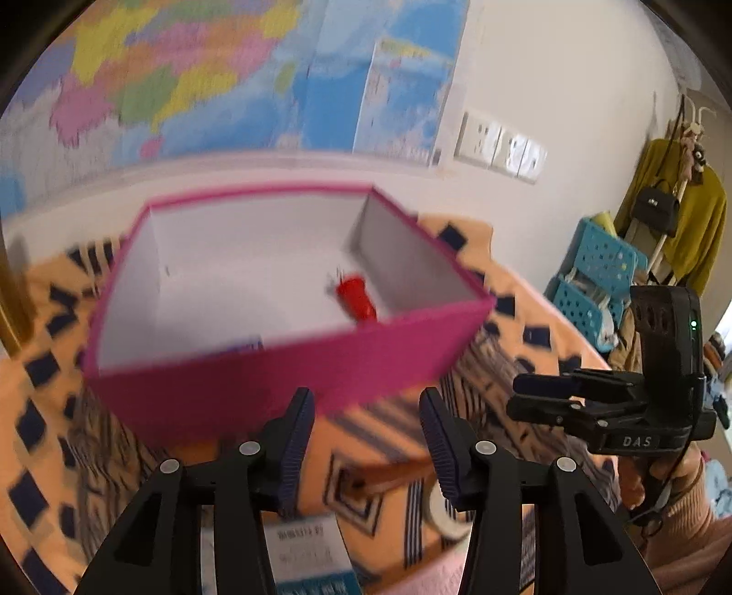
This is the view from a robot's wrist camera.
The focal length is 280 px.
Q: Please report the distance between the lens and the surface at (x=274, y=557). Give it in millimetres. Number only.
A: 120
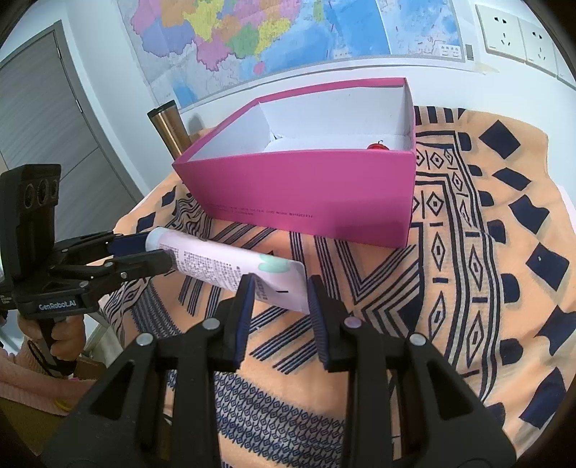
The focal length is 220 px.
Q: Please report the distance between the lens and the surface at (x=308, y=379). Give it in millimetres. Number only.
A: 136
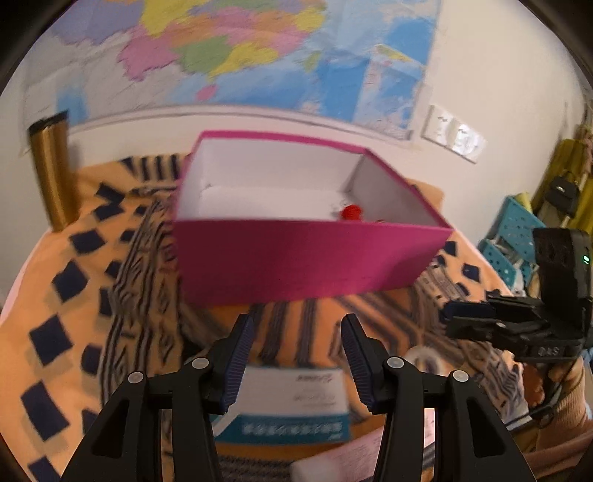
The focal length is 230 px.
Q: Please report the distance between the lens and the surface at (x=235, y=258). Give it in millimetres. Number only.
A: 175
